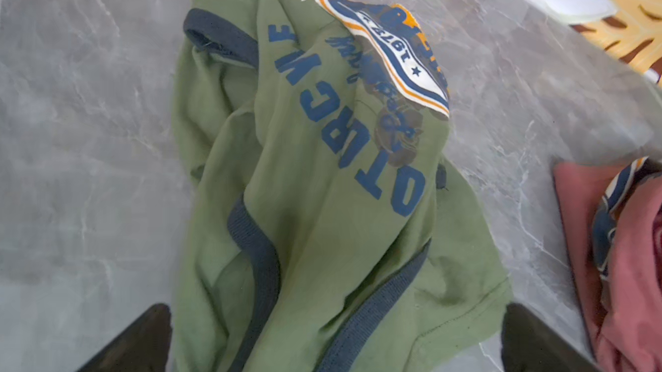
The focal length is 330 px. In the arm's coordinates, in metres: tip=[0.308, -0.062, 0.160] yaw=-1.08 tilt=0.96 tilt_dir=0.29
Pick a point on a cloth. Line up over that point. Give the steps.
Cloth: pixel (326, 304)
Going straight down, the gripper lands at: (282, 324)
Gap right in the picture ≈ 0.024 m
Gap up in the picture ≈ 0.009 m
Picture right, in the arm's axes = (cos(yaw), sin(yaw)) = (cos(-1.08), sin(-1.08)) = (0.471, -0.882)
Picture up, in the arm's axes = (-sin(yaw), cos(yaw)) = (0.882, 0.471)
Move = gap right × picture right + gap up × picture up = 0.024 × (0.471, -0.882) + 0.009 × (0.882, 0.471) = (0.019, -0.017) m
New position = tip + move = (0.308, -0.062) + (0.019, -0.017) = (0.327, -0.079) m
Length of the move = √(0.019² + (-0.017)²) = 0.025 m
Already lined up (within 0.02 m)? 0.025 ≥ 0.02, so no
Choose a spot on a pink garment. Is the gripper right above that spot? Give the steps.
Pink garment: pixel (646, 337)
Going straight down, the gripper lands at: (282, 324)
Gap right in the picture ≈ 0.256 m
Gap up in the picture ≈ -0.011 m
Picture right, in the arm's axes = (cos(yaw), sin(yaw)) = (cos(-1.08), sin(-1.08)) = (0.471, -0.882)
Picture up, in the arm's axes = (-sin(yaw), cos(yaw)) = (0.882, 0.471)
Move = gap right × picture right + gap up × picture up = 0.256 × (0.471, -0.882) + (-0.011) × (0.882, 0.471) = (0.111, -0.231) m
New position = tip + move = (0.308, -0.062) + (0.111, -0.231) = (0.419, -0.293) m
Length of the move = √(0.111² + (-0.231)²) = 0.256 m
Lined up (within 0.02 m)? 0.256 ≥ 0.02, so no
